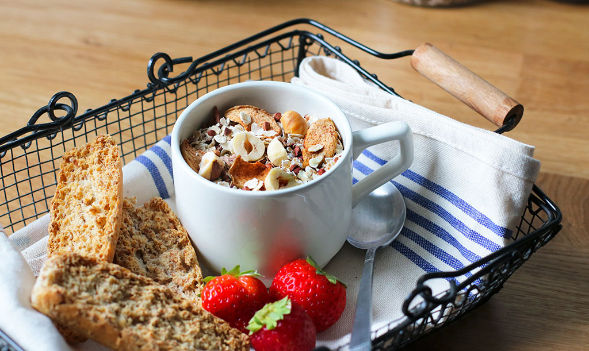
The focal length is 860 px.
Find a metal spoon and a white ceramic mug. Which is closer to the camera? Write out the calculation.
Metal spoon: pixel (370, 238), depth ≈ 44.1 cm
White ceramic mug: pixel (279, 209), depth ≈ 38.4 cm
Compare the depths: 38.4 < 44.1
Closer to the camera: white ceramic mug
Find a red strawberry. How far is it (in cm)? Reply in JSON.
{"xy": [311, 291], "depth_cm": 38.8}
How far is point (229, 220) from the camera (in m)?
0.389
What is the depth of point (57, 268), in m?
0.360
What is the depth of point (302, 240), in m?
0.400
